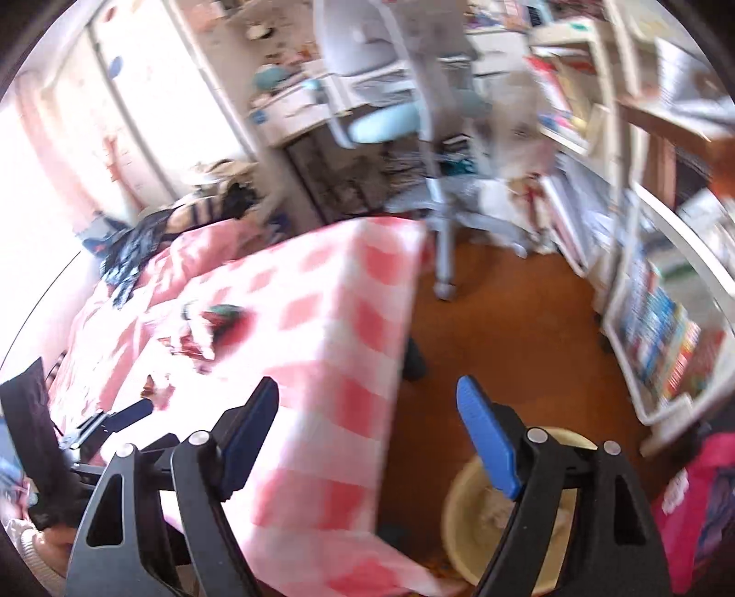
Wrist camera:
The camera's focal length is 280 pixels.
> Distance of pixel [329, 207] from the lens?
1461 millimeters
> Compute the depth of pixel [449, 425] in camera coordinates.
560 millimeters
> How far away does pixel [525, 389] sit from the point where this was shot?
541 millimeters
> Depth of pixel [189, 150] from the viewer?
1030 millimeters
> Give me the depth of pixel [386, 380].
318 millimeters
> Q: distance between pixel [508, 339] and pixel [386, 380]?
469 millimeters
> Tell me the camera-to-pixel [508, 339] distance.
647 millimeters
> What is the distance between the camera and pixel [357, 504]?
217 millimeters
